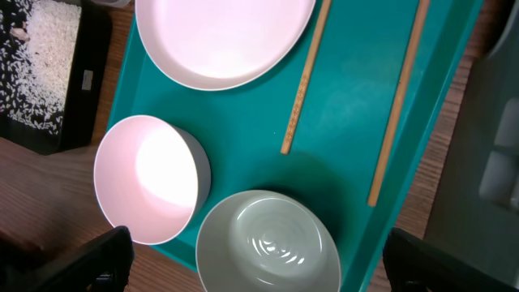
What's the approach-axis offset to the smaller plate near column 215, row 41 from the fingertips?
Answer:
20.9 cm.
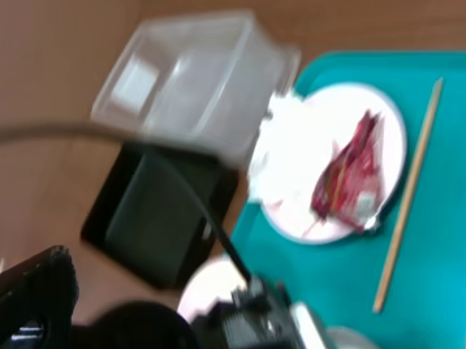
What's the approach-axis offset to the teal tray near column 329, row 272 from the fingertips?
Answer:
24.9 cm.
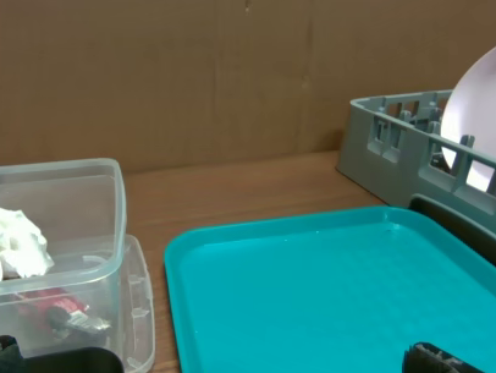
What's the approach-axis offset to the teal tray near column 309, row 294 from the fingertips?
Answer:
22.4 cm.
